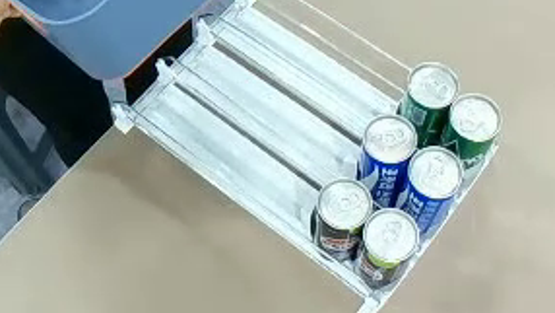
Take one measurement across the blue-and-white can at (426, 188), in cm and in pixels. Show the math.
True size ≈ 4.6 cm
Edge pixels: (408, 180), (453, 200)
Apparent size = √((453 - 408)² + (200 - 180)²) = 49 px
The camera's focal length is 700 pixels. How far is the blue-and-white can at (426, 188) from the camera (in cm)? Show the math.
Distance from the camera = focal length · true size / apparent size = 700 · 4.6 / 49 = 65.7 cm
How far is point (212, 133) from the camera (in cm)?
81.9
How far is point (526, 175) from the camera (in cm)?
75.8
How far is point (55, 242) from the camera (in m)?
0.79
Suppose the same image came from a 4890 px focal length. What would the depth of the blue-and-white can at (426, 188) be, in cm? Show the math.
Distance from the camera = focal length · true size / apparent size = 4890 · 4.6 / 49 = 459.1 cm
